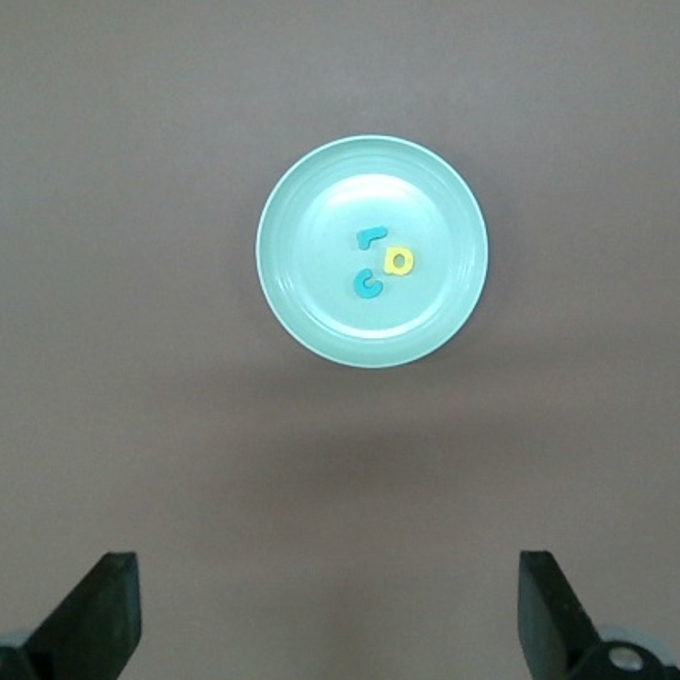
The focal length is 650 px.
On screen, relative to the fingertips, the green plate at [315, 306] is higher.
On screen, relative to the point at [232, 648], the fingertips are higher.
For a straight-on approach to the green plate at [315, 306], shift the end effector 4 centimeters to the left and 4 centimeters up.
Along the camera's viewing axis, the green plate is 57 centimeters out.
